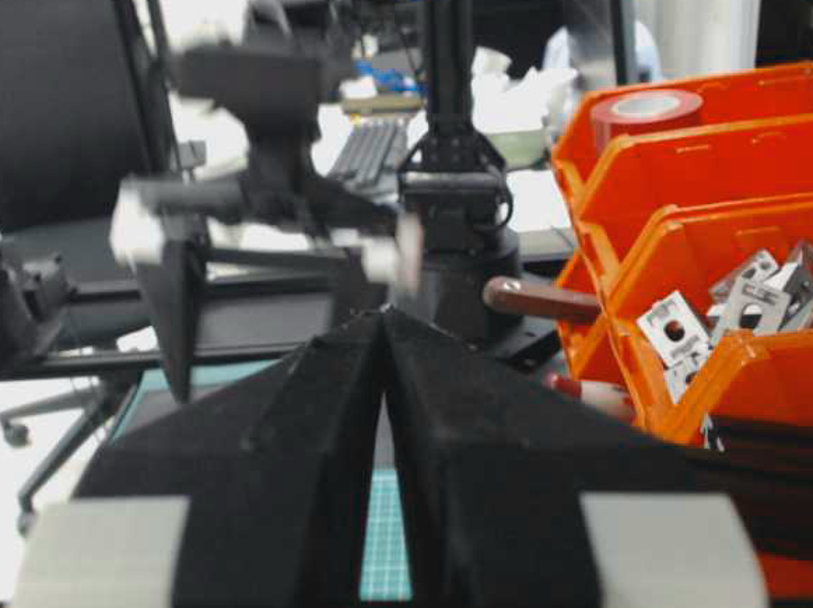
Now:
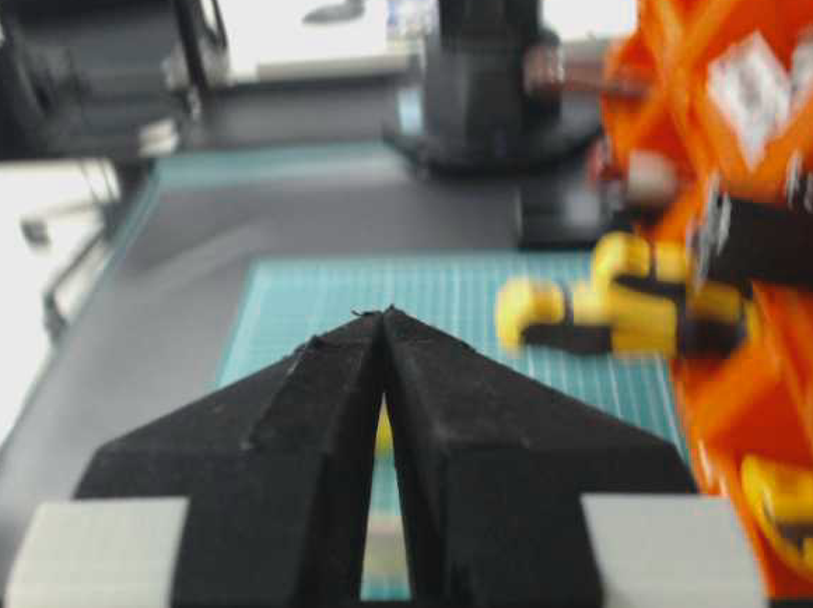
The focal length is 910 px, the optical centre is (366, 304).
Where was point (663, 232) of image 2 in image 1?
hidden
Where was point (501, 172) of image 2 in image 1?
hidden
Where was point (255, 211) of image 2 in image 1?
hidden
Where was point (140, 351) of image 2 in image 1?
hidden
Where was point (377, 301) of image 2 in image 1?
hidden
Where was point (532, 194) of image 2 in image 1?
hidden
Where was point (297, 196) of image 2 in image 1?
hidden
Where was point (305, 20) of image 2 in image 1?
hidden
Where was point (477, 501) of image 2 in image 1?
on the gripper
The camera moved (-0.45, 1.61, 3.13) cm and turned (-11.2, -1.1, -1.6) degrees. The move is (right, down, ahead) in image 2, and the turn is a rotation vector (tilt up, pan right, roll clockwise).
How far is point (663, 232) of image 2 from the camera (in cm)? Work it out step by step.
In image 1: hidden, so can't triangulate
Estimated depth ~ 39.5 cm
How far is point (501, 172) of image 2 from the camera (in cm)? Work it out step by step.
In image 1: hidden, so can't triangulate
Estimated depth ~ 74.2 cm
